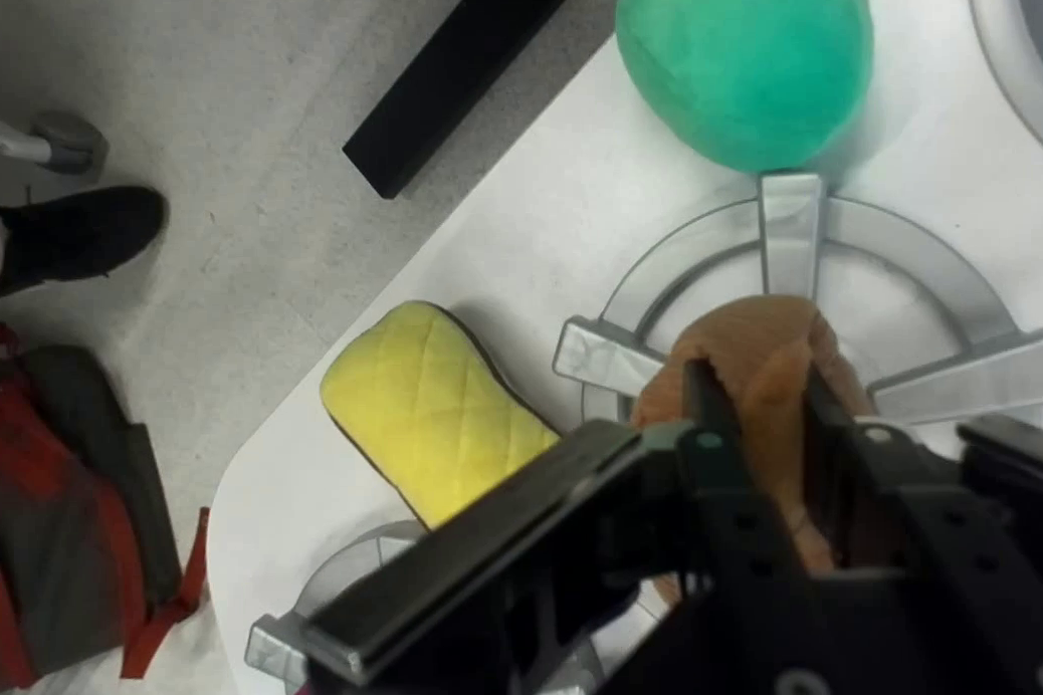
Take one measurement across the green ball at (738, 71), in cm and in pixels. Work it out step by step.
Actual size ≈ 5.8 cm
Edges: (628, 71), (870, 71)
Size in the image = 870 - 628 = 242 px
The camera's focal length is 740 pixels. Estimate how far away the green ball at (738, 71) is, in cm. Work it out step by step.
Distance from the camera = focal length * actual size / size in the image = 740 * 5.8 / 242 = 17.7 cm
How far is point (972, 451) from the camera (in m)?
0.121
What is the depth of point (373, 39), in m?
0.772
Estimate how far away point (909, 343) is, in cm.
21.1
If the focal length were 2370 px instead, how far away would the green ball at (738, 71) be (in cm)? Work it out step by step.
Distance from the camera = focal length * actual size / size in the image = 2370 * 5.8 / 242 = 56.8 cm
